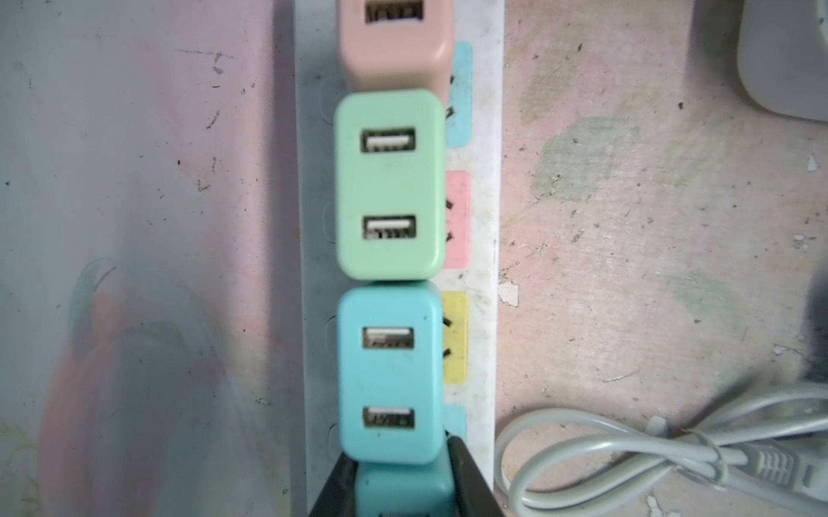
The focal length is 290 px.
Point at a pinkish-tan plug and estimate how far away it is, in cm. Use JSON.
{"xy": [395, 40], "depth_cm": 6.5}
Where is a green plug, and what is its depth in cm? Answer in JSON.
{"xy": [387, 184], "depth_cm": 6.7}
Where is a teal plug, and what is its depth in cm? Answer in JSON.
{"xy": [390, 374], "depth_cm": 7.0}
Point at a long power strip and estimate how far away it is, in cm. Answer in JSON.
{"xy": [486, 224], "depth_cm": 10.8}
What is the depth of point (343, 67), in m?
0.070
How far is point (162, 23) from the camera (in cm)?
13.8
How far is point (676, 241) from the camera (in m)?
0.130
